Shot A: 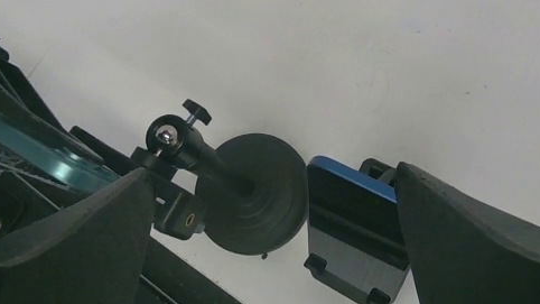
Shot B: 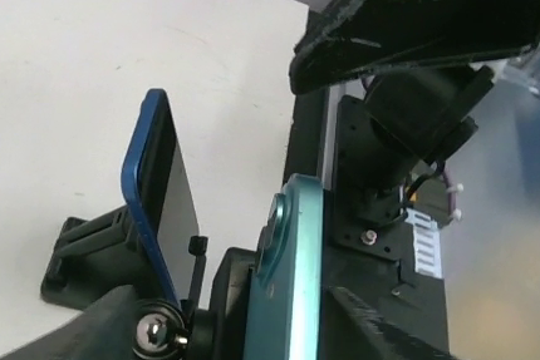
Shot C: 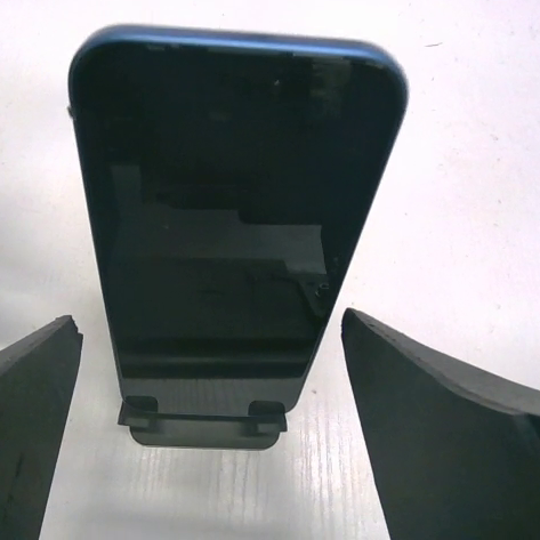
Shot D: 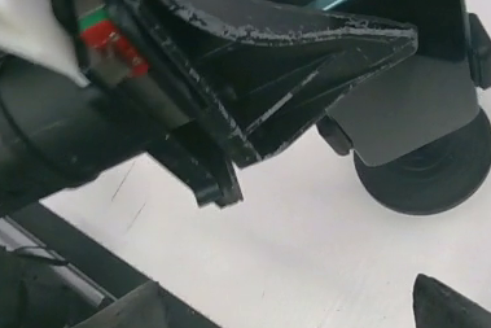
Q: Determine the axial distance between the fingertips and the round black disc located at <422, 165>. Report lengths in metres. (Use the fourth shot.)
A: approximately 0.214 metres
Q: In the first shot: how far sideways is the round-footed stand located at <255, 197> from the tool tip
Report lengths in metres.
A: 0.020 metres left
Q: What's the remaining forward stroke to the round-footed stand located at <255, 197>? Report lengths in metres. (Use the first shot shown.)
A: approximately 0.119 metres
